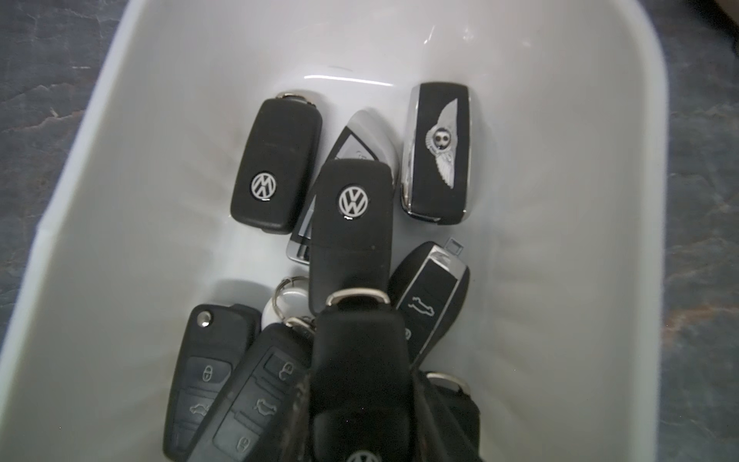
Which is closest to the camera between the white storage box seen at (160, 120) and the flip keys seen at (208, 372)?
The white storage box is closest.

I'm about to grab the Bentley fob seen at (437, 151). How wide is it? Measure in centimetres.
Maybe 3.1 centimetres.

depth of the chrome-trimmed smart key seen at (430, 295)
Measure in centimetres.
The camera is 10.9 centimetres from the chrome-trimmed smart key seen at (430, 295).

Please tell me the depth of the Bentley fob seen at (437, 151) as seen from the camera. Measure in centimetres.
I'd say 11.9 centimetres.

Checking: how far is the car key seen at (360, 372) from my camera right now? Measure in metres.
The camera is 0.080 metres from the car key seen at (360, 372).

